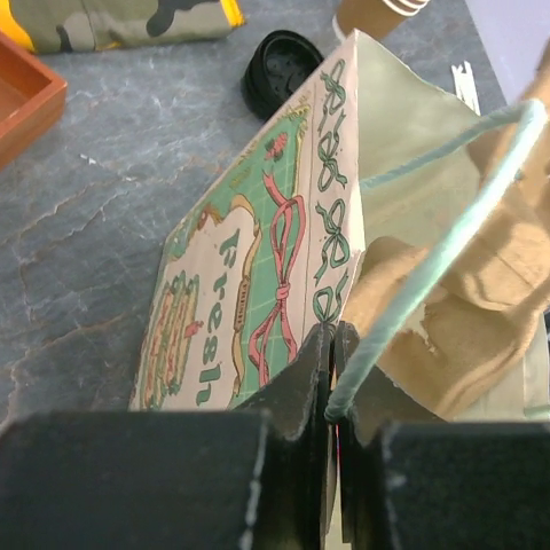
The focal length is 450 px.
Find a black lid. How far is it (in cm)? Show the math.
Pixel: (284, 60)
Edge pixels: (246, 101), (304, 38)
Size in the image = √((304 − 246)² + (101 − 38)²) = 86 px
Actual size ≈ 9.2 cm
Distance = focal length × actual size ÷ size in the image = 450 × 9.2 ÷ 86 = 48.1 cm
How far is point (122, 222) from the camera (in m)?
0.38
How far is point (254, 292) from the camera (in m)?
0.20
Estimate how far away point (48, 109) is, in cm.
33.3
